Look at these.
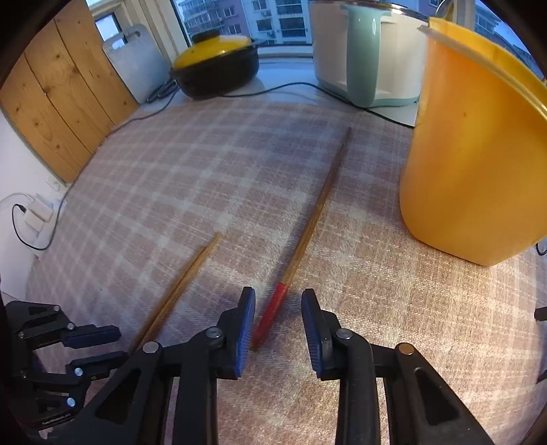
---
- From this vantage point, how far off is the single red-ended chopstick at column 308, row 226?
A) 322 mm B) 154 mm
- B)
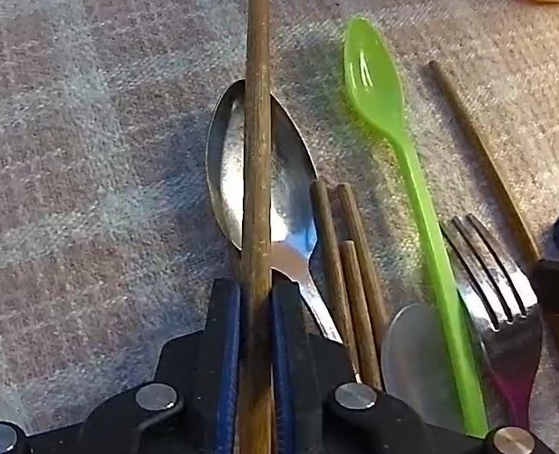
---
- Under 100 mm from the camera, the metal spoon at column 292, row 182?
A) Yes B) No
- B)
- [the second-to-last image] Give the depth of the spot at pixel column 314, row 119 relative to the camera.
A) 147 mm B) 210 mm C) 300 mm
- B)
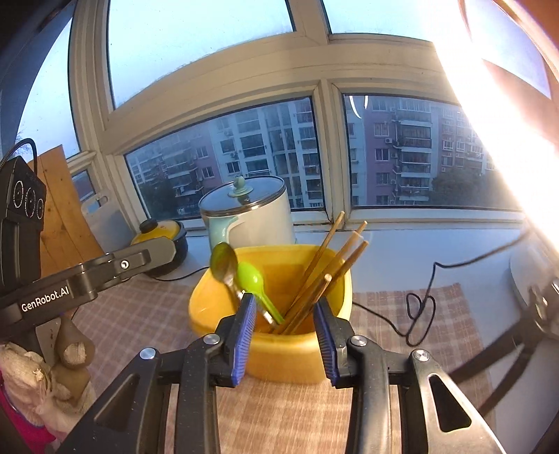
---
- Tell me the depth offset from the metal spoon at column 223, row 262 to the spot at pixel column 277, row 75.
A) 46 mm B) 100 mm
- B)
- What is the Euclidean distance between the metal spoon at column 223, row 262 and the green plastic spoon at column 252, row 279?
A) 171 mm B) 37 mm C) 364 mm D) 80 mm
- B)
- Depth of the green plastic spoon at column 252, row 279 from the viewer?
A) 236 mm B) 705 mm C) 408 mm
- A)
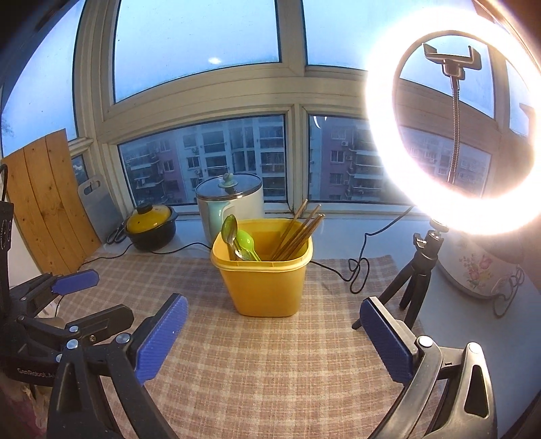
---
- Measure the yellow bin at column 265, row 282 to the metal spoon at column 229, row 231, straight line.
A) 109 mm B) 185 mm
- A)
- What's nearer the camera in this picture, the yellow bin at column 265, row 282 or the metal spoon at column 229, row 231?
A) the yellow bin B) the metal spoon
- A)
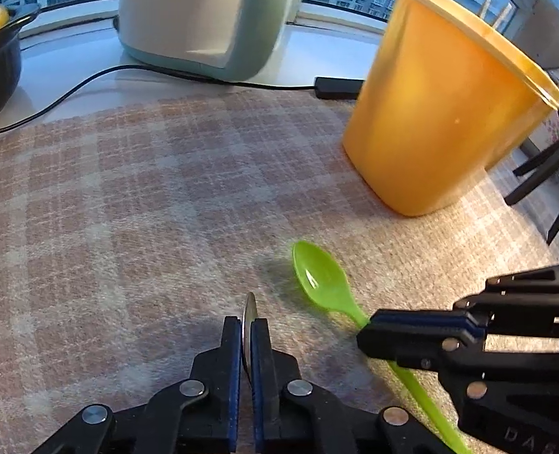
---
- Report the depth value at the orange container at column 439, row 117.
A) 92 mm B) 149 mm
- B)
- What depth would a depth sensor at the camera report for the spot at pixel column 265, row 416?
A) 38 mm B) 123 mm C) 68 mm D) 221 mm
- C)
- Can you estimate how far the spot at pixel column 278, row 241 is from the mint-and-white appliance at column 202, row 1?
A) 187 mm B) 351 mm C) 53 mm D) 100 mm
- A)
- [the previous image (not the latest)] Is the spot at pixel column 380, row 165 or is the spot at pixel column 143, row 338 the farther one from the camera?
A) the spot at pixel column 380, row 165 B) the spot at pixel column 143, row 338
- A)
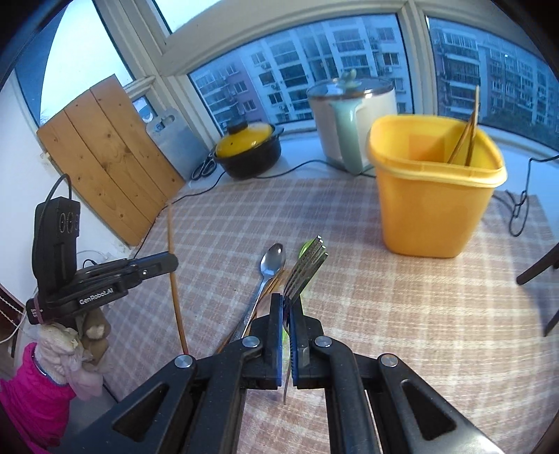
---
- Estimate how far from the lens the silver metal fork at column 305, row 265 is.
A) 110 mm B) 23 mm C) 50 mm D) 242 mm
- A)
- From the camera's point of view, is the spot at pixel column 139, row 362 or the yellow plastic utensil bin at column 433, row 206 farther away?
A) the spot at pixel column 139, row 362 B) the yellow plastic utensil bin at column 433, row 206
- A)
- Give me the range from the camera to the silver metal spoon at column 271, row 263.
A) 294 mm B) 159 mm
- A)
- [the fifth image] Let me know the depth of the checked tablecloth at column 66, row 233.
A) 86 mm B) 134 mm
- B)
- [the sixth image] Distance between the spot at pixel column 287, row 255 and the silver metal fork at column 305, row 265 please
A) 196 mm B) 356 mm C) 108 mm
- A)
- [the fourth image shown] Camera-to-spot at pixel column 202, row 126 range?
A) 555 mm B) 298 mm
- A)
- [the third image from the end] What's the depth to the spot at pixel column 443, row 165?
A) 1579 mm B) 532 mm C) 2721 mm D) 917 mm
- B)
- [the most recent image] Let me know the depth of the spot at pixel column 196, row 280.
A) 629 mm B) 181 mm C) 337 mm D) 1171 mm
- C)
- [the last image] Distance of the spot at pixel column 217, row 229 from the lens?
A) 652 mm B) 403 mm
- B)
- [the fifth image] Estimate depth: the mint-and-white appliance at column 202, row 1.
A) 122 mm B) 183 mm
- B)
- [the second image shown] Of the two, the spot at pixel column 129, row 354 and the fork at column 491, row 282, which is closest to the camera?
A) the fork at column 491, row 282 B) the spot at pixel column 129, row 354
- B)
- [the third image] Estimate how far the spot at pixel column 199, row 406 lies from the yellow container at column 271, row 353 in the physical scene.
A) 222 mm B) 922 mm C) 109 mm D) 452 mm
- C)
